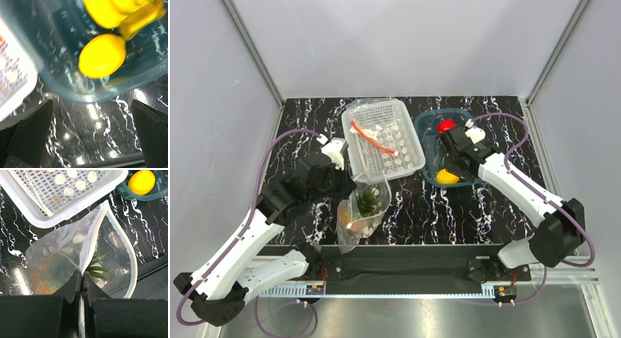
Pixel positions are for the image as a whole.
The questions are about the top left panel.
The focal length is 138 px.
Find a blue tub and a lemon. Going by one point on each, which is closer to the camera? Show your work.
Blue tub: at (85, 98), depth ≈ 31.3 cm
Lemon: at (102, 55), depth ≈ 22.0 cm
Depths: 22.0 < 31.3
Answer: lemon
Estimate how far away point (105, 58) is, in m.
0.221
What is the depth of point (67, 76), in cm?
30.6
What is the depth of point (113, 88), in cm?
29.5
